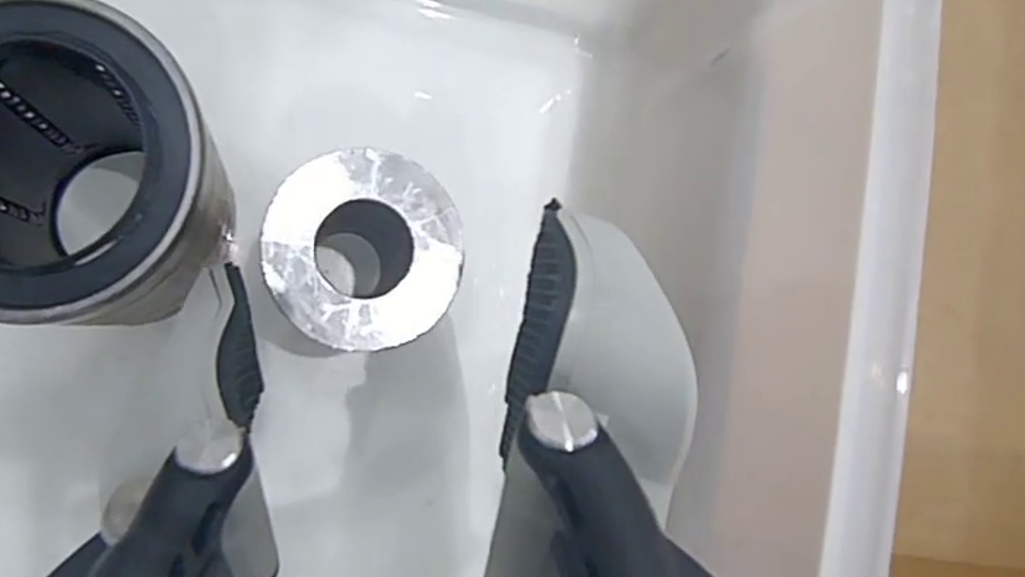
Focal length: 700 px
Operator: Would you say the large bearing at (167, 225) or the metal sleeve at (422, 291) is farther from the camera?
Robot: the metal sleeve
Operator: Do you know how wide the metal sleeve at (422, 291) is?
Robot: ~0.038 m
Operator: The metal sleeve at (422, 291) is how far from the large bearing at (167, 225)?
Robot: ~0.048 m
